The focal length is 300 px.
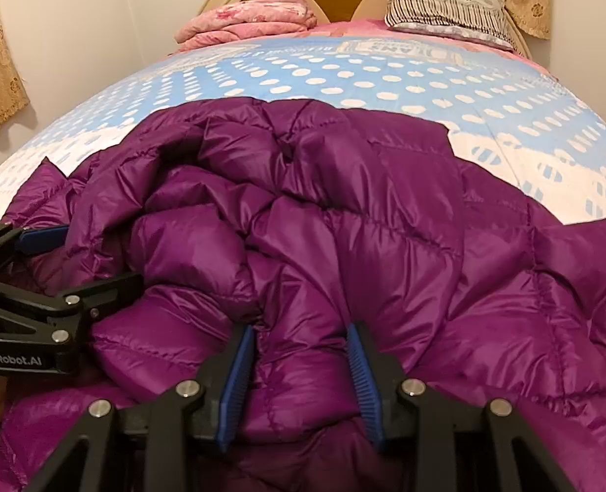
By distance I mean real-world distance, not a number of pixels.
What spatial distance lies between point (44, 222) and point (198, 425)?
0.22 metres

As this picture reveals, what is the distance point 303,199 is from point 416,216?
0.05m

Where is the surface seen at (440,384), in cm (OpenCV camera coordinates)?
(4.7, 4.6, 8.7)

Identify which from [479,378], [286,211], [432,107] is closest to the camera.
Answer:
[479,378]

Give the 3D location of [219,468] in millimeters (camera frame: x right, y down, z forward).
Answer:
(-26, 69, 73)

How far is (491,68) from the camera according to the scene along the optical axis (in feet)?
1.61

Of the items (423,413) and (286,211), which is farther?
(286,211)

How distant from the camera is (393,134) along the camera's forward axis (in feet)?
0.49

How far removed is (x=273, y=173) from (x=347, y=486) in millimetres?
135

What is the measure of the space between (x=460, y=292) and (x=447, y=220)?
1.23 inches

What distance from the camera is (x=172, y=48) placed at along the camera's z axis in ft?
4.94

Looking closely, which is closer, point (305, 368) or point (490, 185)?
point (305, 368)

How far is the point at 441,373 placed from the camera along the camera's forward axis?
0.09 metres

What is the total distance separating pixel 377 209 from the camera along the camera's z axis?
119mm

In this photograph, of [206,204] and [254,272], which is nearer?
[254,272]

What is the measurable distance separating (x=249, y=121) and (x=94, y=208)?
101 millimetres

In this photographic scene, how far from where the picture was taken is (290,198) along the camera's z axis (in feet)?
0.46

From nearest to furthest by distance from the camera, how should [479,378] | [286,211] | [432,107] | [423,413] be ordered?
[423,413], [479,378], [286,211], [432,107]

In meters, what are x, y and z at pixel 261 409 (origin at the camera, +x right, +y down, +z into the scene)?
(-0.013, 0.051, 0.084)

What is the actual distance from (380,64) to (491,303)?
19.40 inches

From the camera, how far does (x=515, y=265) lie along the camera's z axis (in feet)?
0.38

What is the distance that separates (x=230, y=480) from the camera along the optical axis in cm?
7.1

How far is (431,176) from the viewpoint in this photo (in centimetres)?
12.9
